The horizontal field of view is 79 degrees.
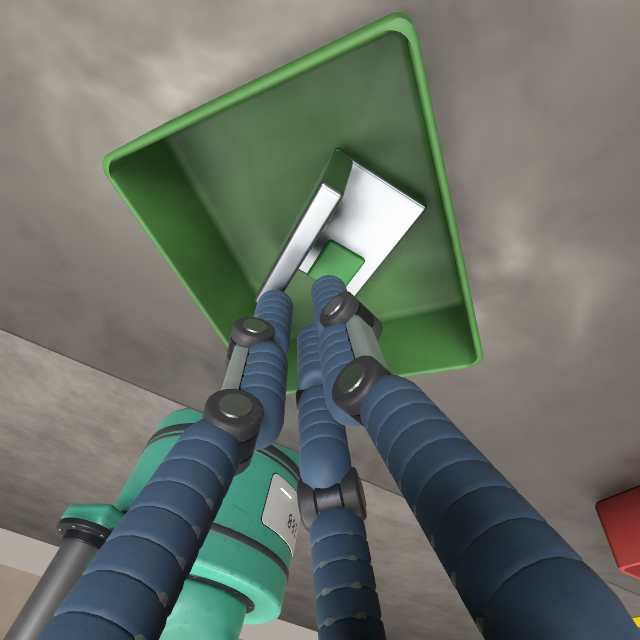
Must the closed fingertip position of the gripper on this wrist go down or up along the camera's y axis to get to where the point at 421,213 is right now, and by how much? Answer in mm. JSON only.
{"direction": "up", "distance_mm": 51}

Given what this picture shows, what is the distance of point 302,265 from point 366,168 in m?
0.061

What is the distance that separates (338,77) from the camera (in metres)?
0.157

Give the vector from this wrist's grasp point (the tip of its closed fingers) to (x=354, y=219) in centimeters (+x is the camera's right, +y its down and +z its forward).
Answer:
(2.2, -5.0, 2.1)

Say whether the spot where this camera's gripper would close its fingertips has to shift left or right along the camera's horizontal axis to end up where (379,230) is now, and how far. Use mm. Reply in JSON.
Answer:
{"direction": "right", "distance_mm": 35}

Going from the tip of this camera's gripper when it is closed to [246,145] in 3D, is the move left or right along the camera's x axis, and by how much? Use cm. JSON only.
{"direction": "left", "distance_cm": 2.8}

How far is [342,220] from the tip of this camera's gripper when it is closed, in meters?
0.057

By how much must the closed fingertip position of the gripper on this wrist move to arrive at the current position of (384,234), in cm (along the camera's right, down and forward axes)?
(3.7, -4.3, 2.3)

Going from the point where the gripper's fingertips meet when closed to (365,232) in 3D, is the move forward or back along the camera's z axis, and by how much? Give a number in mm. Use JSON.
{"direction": "forward", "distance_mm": 24}

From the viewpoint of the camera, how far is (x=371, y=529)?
238.0 centimetres

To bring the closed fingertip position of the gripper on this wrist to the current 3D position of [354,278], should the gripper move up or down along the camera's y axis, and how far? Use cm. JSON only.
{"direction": "up", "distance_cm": 2.4}

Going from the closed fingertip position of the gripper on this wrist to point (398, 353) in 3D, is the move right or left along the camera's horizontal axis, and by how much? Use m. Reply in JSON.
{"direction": "right", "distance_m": 0.047}

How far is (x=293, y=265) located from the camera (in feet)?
0.532

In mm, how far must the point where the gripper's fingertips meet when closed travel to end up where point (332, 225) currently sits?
55

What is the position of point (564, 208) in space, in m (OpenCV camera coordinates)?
(0.112, -0.051, 0.178)

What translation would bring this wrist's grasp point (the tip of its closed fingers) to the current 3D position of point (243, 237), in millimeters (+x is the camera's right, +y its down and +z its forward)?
(-36, -46, 45)

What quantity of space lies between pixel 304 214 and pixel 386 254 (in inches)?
2.50

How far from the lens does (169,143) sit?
7.25 inches

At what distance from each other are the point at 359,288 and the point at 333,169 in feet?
0.249

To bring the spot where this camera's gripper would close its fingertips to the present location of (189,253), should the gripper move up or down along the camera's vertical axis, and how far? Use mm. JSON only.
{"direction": "up", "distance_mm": 33}
